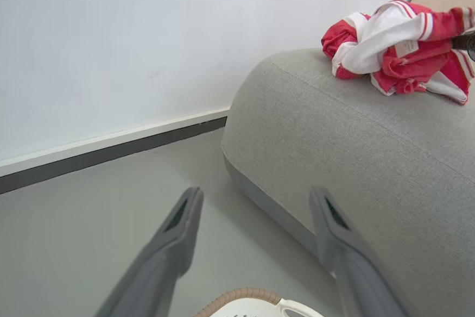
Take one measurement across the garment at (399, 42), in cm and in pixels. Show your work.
Real size ≈ 12.7 cm
Endpoints: (393, 93), (404, 1)
Apparent size = √((404 - 393)² + (93 - 1)²) = 93 px
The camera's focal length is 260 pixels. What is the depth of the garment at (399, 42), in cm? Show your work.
Distance = focal length × real size / apparent size = 260 × 12.7 / 93 = 35.5 cm
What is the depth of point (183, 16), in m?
0.537
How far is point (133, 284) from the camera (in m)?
0.066
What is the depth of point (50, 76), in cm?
42.6
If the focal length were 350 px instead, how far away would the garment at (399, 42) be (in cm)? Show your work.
Distance = focal length × real size / apparent size = 350 × 12.7 / 93 = 47.8 cm
